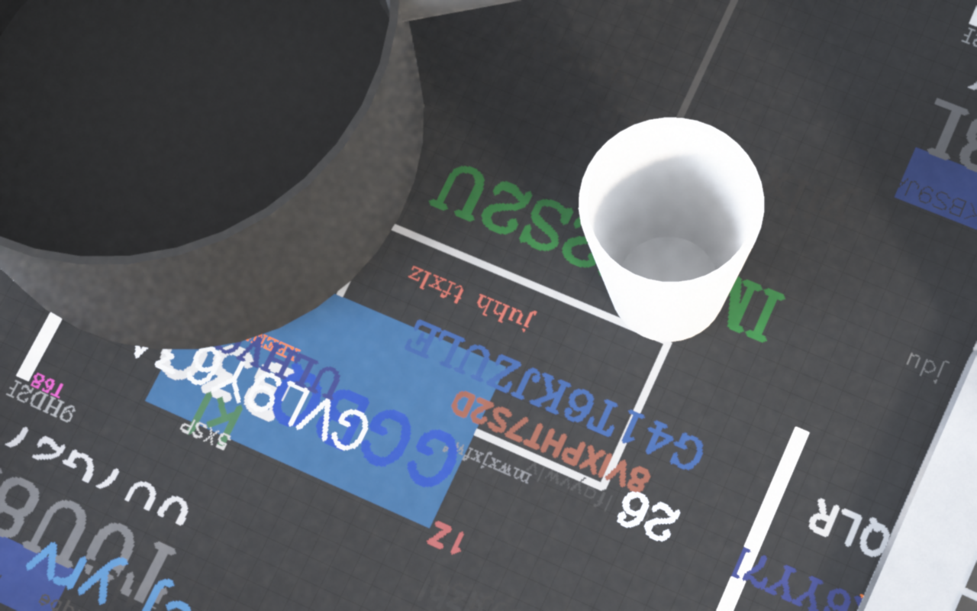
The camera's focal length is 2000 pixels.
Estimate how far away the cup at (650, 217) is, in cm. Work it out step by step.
Physical span: about 6.4 cm
Endpoints: (582, 183), (743, 264)
Span in the image = sqrt((743 - 582)^2 + (264 - 183)^2) = 180 px
Distance = focal length * physical span / span in the image = 2000 * 6.4 / 180 = 71.1 cm
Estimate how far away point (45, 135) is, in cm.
83.4
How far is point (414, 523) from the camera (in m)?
0.776
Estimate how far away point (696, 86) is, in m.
0.823
